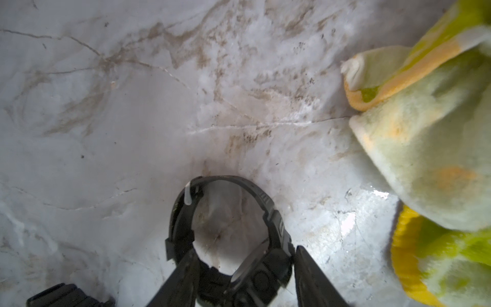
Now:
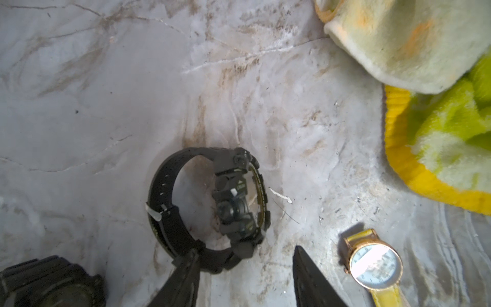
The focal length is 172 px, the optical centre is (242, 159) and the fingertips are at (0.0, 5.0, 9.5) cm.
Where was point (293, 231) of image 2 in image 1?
[286, 299]
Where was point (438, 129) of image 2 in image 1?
[451, 256]
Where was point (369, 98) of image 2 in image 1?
[386, 192]
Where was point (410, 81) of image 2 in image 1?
[433, 216]
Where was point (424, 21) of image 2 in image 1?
[467, 169]
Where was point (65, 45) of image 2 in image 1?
[65, 84]
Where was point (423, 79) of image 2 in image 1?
[448, 221]
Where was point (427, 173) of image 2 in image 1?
[427, 293]
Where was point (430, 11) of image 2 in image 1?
[477, 163]
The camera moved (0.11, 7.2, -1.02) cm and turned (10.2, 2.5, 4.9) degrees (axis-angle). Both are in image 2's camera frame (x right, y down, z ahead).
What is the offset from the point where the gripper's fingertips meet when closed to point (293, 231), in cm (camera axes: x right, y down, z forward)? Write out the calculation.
In image 1: (286, 299)
Lens distortion: small
Without the rotation = (286, 299) rotated by (-10.2, -2.5, -4.9) degrees = (301, 352)
Shift in y = 352 - 231 = 121 px
Pixels from centre = 352 - 159 = 193 px
Depth = (focal length · move down - pixels from centre · move ahead) / shift = (172 · 7.2 - 193 · (-1.02)) / 121 = (1238.4 - (-196.86)) / 121 = 1435.26 / 121 = 11.9 cm
Right of the camera ≈ 3.5 cm
Down from the camera ≈ 4.6 cm
Offset = (right, down, depth) - fingertips = (3.5, 4.6, 11.9) - (0.0, 5.0, 9.5) = (3.5, -0.4, 2.4) cm
Between the fingers? no
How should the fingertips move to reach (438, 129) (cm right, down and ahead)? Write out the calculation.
In image 1: (451, 256)
Lens distortion: small
Without the rotation = (451, 256) rotated by (-10.2, -2.5, -4.9) degrees = (464, 274)
Shift in y = 274 - 129 = 145 px
Pixels from centre = 274 - 159 = 115 px
Depth = (focal length · move down - pixels from centre · move ahead) / shift = (172 · 7.2 - 115 · (-1.02)) / 145 = (1238.4 - (-117.3)) / 145 = 1355.7 / 145 = 9.3 cm
Right of the camera = (x - centre x) · depth / focal length = (438 - 242) · 9.3 / 172 = 10.6 cm
Down from the camera = (y - centre y) · depth / focal length = (129 - 159) · 9.3 / 172 = -1.6 cm
Offset = (right, down, depth) - fingertips = (10.6, -1.6, 9.3) - (0.0, 5.0, 9.5) = (10.6, -6.6, -0.2) cm
Between the fingers? no
